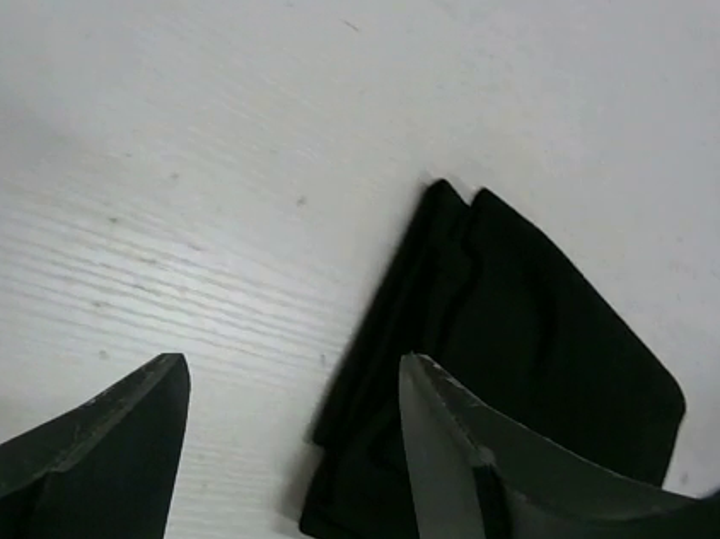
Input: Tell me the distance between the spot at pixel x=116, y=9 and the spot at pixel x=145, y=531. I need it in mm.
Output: 187 mm
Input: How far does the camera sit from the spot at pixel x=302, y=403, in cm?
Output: 26.2 cm
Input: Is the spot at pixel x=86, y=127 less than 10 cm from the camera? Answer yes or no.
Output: no
